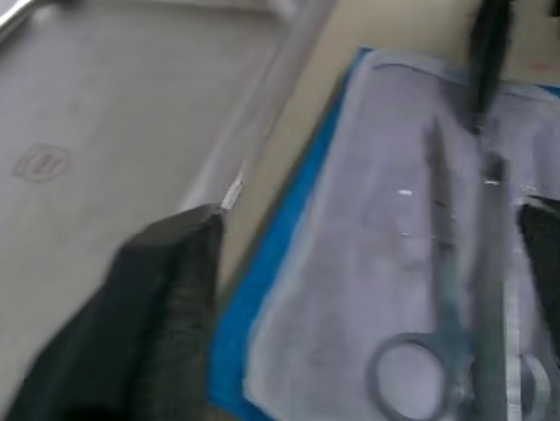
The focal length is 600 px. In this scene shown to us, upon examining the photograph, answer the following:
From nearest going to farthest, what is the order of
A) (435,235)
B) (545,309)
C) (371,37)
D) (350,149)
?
1. (545,309)
2. (435,235)
3. (350,149)
4. (371,37)

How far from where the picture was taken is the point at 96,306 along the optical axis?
68mm

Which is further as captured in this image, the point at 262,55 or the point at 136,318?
the point at 262,55

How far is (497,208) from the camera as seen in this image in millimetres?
195

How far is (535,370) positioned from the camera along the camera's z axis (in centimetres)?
16.0

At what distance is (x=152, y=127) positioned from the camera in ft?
0.845

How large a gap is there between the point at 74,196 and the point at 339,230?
0.108m

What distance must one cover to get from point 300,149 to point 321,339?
83 millimetres

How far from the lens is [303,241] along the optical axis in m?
0.198

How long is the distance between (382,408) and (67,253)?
4.92 inches

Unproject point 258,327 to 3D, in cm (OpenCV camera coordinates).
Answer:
(-0.6, 3.4, 17.7)

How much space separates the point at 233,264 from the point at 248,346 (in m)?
0.039

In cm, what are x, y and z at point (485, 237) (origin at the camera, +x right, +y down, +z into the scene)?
(6.6, 0.8, 18.9)

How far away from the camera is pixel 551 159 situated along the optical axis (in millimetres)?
206

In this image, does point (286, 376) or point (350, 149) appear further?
point (350, 149)

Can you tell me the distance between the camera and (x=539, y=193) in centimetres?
19.7

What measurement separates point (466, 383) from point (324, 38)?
17.4 cm

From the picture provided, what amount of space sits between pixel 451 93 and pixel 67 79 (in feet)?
0.605

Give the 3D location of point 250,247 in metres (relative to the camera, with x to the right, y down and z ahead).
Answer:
(-0.010, 0.012, 0.206)

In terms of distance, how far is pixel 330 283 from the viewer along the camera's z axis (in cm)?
18.7

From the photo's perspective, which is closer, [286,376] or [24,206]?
[286,376]

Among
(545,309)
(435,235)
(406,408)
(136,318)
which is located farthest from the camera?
(435,235)

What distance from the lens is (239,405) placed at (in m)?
0.163
